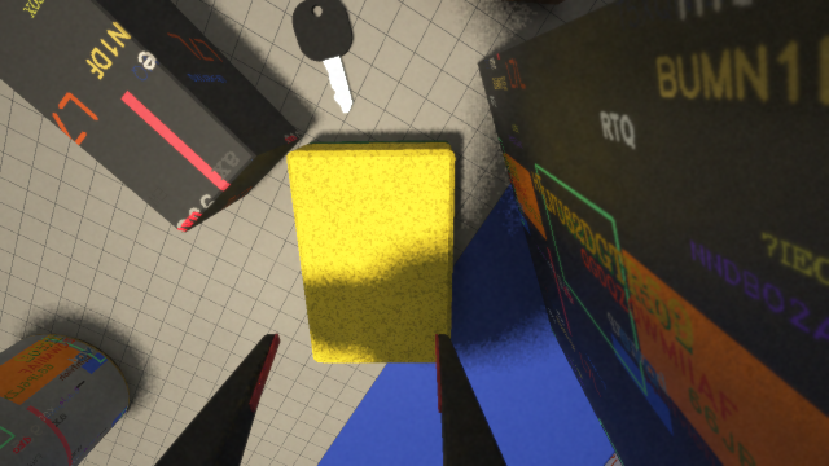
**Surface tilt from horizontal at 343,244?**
0°

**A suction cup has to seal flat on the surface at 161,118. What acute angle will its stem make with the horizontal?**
90°

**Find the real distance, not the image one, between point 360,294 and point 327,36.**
102 mm

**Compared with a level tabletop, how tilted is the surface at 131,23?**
90°

